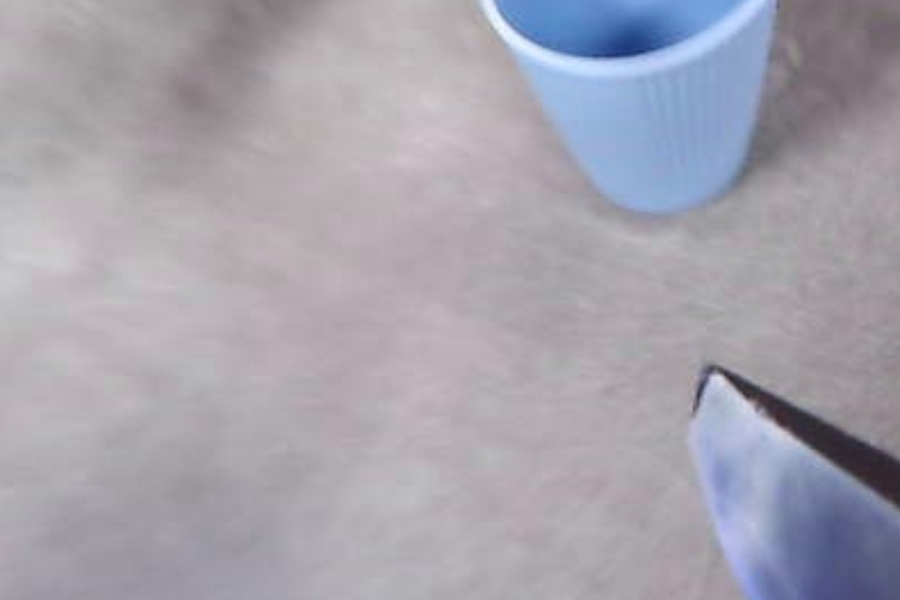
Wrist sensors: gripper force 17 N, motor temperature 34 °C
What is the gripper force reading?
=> 17 N
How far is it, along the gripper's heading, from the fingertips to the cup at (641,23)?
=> 9.0 in.
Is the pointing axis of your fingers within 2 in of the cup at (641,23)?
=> No.
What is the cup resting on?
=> a greyish, blurry surface
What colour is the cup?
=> light blue
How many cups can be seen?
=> one
